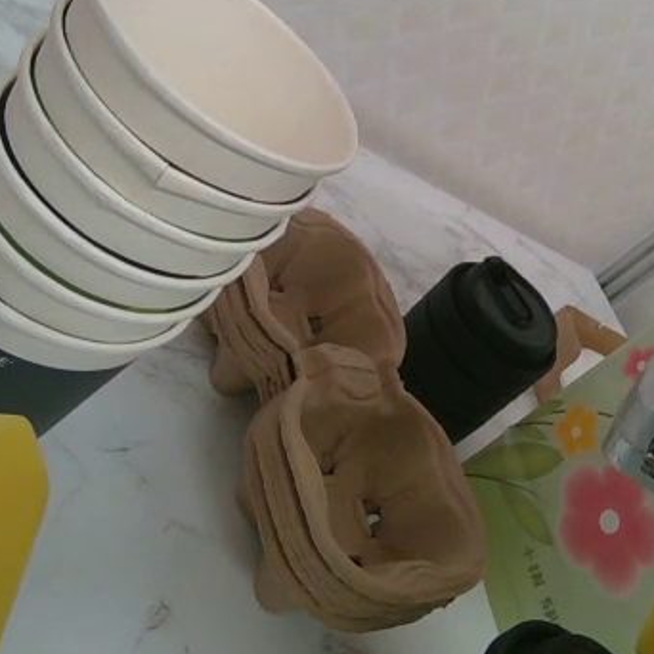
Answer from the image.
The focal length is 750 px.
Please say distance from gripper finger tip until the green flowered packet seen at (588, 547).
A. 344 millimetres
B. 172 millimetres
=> A
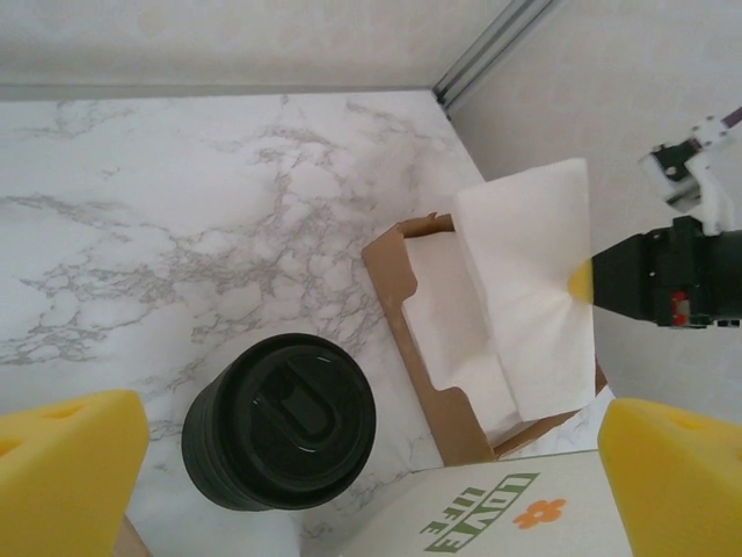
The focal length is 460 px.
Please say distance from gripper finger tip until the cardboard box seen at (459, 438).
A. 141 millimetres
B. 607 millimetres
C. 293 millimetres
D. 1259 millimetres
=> C
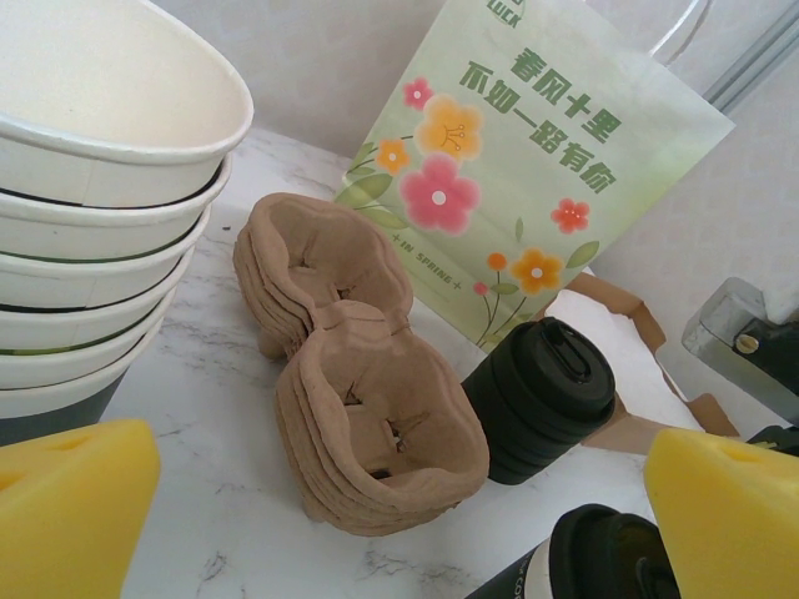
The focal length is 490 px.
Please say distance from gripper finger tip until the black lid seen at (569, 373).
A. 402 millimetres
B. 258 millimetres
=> B
